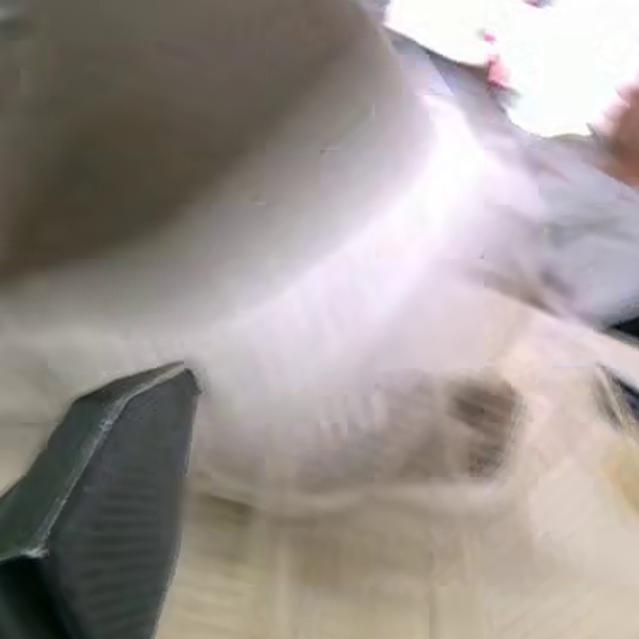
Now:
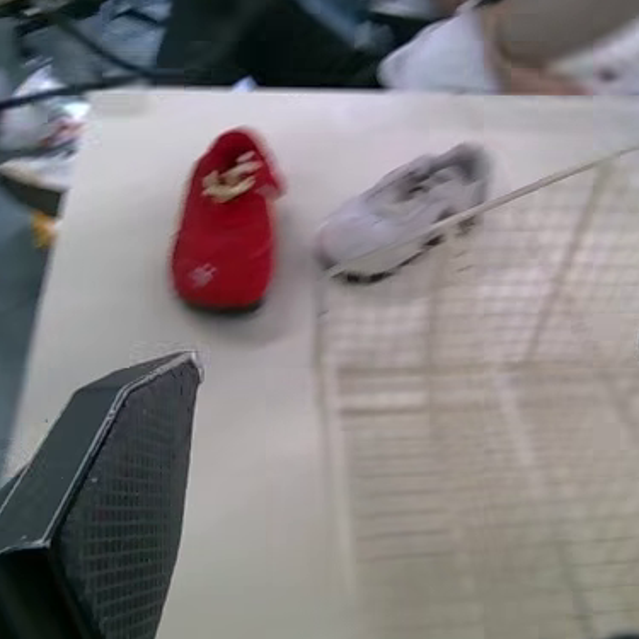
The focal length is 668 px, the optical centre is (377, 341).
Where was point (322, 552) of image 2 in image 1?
hidden
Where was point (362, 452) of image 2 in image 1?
hidden
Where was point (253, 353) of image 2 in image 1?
hidden
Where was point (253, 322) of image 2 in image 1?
hidden
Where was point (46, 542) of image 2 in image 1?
on the gripper
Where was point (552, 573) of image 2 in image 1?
out of view
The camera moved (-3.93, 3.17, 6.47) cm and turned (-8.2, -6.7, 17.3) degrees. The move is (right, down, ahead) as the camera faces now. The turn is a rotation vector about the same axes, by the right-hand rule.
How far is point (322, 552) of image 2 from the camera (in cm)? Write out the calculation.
Match in image 1: hidden, so can't triangulate
Depth by eye ≈ 35.3 cm
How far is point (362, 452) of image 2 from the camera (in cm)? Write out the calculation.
Match in image 1: hidden, so can't triangulate
Depth by eye ≈ 40.0 cm
